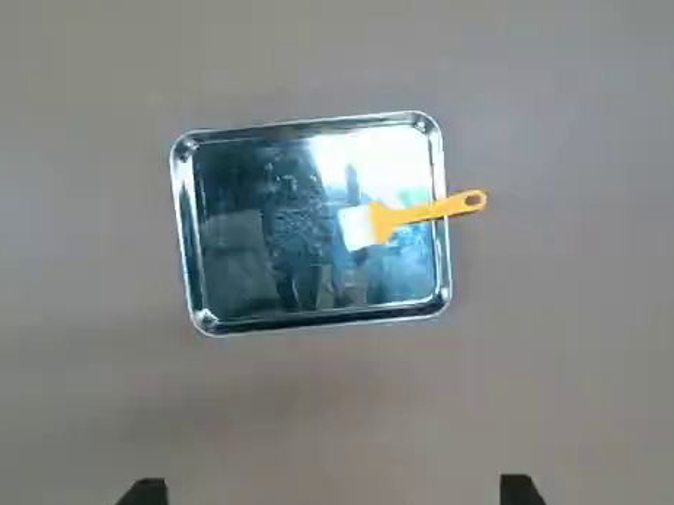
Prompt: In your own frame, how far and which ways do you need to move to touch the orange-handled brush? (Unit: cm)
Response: 4 cm right, 7 cm up, 42 cm forward

